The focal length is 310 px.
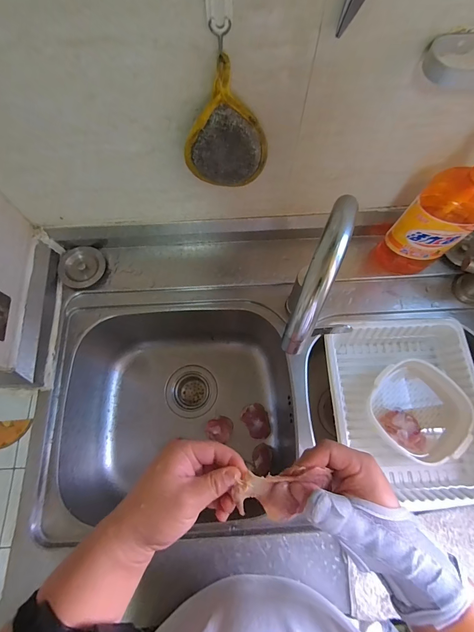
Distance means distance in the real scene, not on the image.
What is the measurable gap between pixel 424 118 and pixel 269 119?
0.655 ft

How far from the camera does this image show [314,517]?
253 millimetres

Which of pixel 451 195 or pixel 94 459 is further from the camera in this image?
pixel 94 459

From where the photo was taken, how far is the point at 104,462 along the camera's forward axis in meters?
0.62

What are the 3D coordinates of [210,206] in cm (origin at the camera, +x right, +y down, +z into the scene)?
(-4.5, -19.0, 54.4)

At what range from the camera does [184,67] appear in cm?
33.1

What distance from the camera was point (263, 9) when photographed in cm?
29.0

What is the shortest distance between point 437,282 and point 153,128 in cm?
54.9

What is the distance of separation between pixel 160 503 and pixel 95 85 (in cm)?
42.3

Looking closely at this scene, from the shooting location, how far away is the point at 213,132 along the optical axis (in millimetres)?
372

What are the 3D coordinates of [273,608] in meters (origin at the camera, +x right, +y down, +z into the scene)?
(0.035, 0.283, 0.304)

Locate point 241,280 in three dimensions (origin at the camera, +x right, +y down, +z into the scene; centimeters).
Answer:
(0.9, -6.6, 59.4)

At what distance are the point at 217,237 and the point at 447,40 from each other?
400 millimetres

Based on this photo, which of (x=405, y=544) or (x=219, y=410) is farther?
(x=219, y=410)

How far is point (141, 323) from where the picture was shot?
0.71 meters

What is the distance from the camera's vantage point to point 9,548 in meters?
0.44

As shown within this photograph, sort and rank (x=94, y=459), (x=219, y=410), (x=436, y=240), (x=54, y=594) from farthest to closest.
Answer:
1. (x=219, y=410)
2. (x=94, y=459)
3. (x=436, y=240)
4. (x=54, y=594)

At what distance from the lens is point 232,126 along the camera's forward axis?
36.5 centimetres

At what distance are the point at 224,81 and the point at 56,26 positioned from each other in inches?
6.38

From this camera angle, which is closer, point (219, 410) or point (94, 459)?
point (94, 459)

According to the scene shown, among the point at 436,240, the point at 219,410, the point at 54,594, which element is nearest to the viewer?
the point at 54,594

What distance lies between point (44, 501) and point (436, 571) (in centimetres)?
49.9

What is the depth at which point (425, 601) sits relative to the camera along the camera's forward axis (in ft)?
0.84
